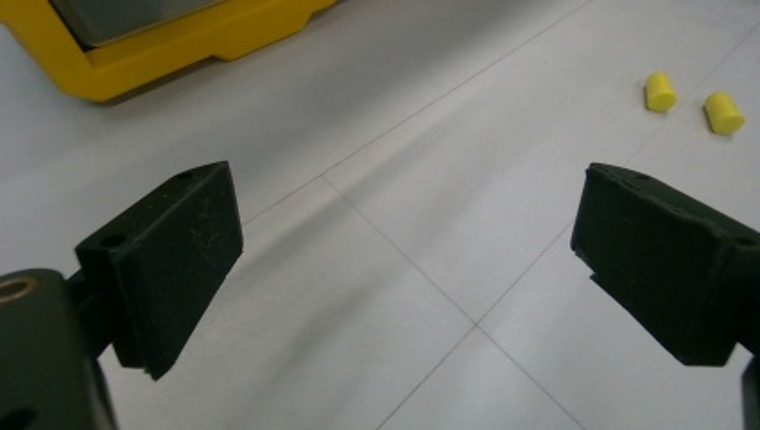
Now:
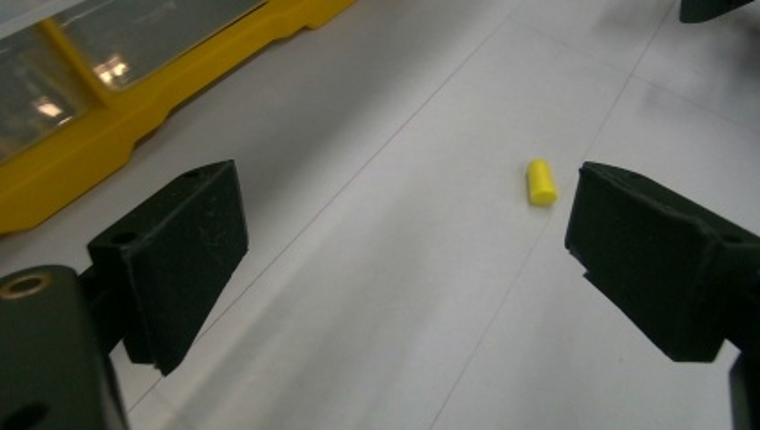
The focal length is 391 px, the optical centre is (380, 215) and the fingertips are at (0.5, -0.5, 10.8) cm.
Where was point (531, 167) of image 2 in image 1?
[650, 79]
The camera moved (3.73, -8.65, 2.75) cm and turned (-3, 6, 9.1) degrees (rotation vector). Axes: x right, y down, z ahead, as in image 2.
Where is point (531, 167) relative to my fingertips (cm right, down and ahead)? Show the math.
In image 1: (650, 79)
Lens distortion: small
Without the rotation = (650, 79) rotated by (3, -6, -9.1) degrees = (574, 28)
Parallax in y = 28 - 167 = -139 px
Pixels from centre = 28 - 215 = -187 px
Depth = (focal length × move down - pixels from centre × move ahead) / parallax = (391 × (-8.65) - (-187) × 2.75) / (-139) = (-3382.15 - (-514.25)) / (-139) = -2867.9 / (-139) = 20.6 cm
Right of the camera = (x - centre x) × depth / focal length = (531 - 380) × 20.6 / 391 = 8.0 cm
Down from the camera = (y - centre y) × depth / focal length = (167 - 215) × 20.6 / 391 = -2.5 cm
Offset = (right, down, depth) - fingertips = (8.0, -2.5, 20.6) - (0.5, -0.5, 10.8) = (7.5, -2.0, 9.8) cm
Between the fingers? no
